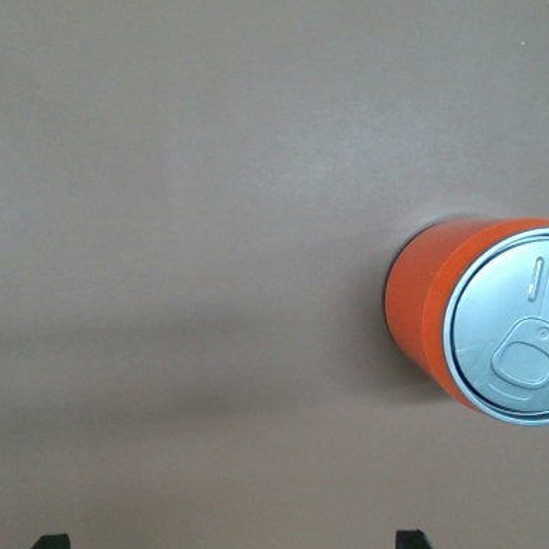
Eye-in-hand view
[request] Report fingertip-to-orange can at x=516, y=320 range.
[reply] 366 millimeters
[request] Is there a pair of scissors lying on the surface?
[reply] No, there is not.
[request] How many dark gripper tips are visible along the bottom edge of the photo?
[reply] Two tips
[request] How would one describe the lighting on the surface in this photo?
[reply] The lighting is soft and somewhat dim, with a faint sheen and diffuse shadows on the surface.
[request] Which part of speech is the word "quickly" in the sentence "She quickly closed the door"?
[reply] An adverb
